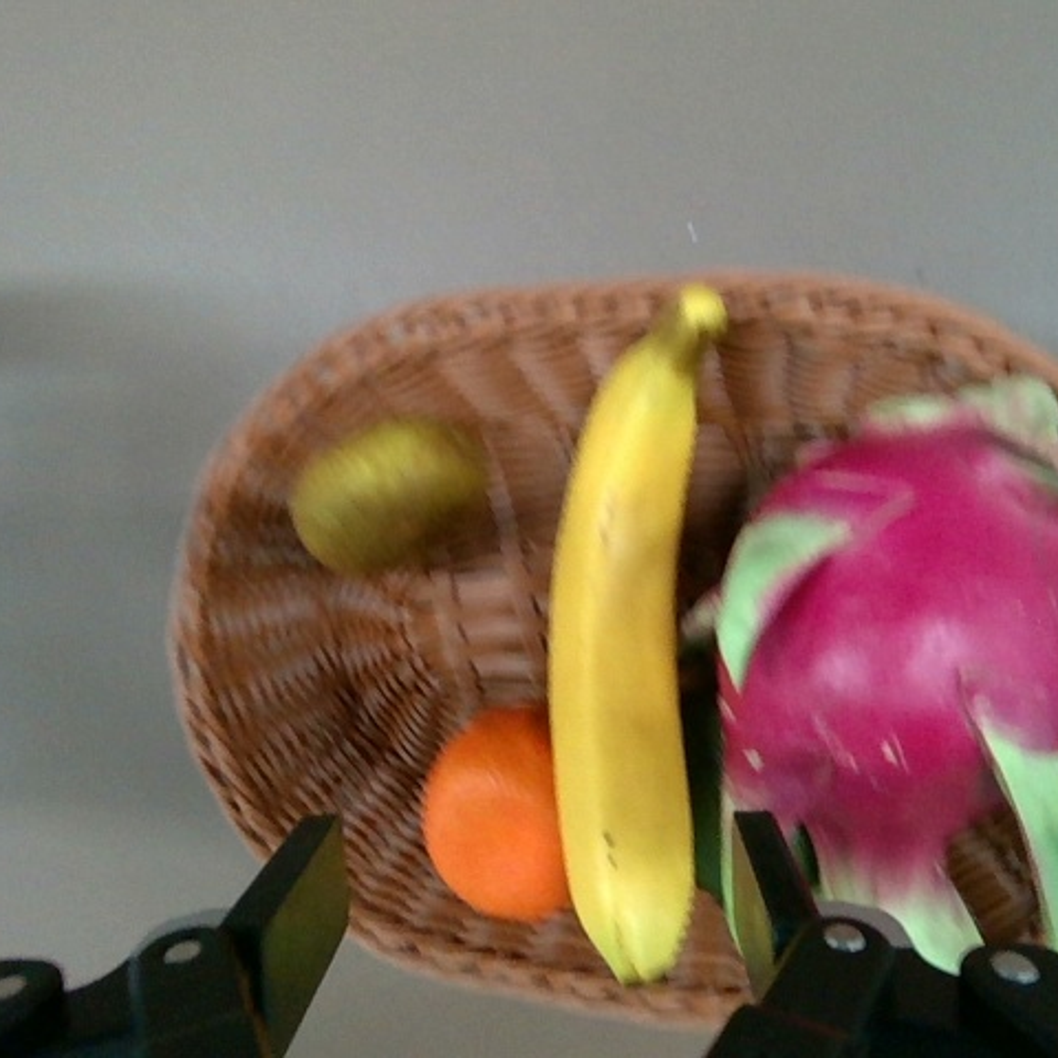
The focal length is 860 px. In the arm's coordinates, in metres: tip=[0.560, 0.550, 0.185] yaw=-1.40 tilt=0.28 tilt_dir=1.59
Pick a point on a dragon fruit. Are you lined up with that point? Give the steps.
Dragon fruit: pixel (915, 631)
Where the gripper would land: (646, 705)
Offset right in the picture ≈ 0.074 m
Offset up in the picture ≈ 0.032 m
Picture right, in the arm's axes = (cos(yaw), sin(yaw)) = (cos(-1.40), sin(-1.40)) = (0.170, -0.985)
Picture up, in the arm's axes = (-sin(yaw), cos(yaw)) = (0.985, 0.170)
Move = offset right * picture right + offset up * picture up = 0.074 * (0.170, -0.985) + 0.032 * (0.985, 0.170) = (0.044, -0.067) m
New position = tip + move = (0.560, 0.550) + (0.044, -0.067) = (0.604, 0.483) m
Length of the move = sqrt(0.044^2 + (-0.067)^2) = 0.080 m
Lined up (within 0.02 m)? 0.080 >= 0.02, so no
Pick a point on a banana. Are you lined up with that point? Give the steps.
Banana: pixel (620, 640)
Where the gripper would land: (646, 705)
Offset right in the picture ≈ -0.009 m
Offset up in the picture ≈ 0.019 m
Picture right, in the arm's axes = (cos(yaw), sin(yaw)) = (cos(-1.40), sin(-1.40)) = (0.170, -0.985)
Picture up, in the arm's axes = (-sin(yaw), cos(yaw)) = (0.985, 0.170)
Move = offset right * picture right + offset up * picture up = -0.009 * (0.170, -0.985) + 0.019 * (0.985, 0.170) = (0.017, 0.012) m
New position = tip + move = (0.560, 0.550) + (0.017, 0.012) = (0.577, 0.562) m
Length of the move = sqrt(0.017^2 + 0.012^2) = 0.021 m
Lined up (within 0.02 m)? 0.021 >= 0.02, so no
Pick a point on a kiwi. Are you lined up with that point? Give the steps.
Kiwi: pixel (384, 492)
Where the gripper would land: (646, 705)
Offset right in the picture ≈ -0.092 m
Offset up in the picture ≈ 0.065 m
Picture right, in the arm's axes = (cos(yaw), sin(yaw)) = (cos(-1.40), sin(-1.40)) = (0.170, -0.985)
Picture up, in the arm's axes = (-sin(yaw), cos(yaw)) = (0.985, 0.170)
Move = offset right * picture right + offset up * picture up = -0.092 * (0.170, -0.985) + 0.065 * (0.985, 0.170) = (0.048, 0.102) m
New position = tip + move = (0.560, 0.550) + (0.048, 0.102) = (0.608, 0.652) m
Length of the move = sqrt(0.048^2 + 0.102^2) = 0.113 m
Lined up (within 0.02 m)? 0.113 >= 0.02, so no
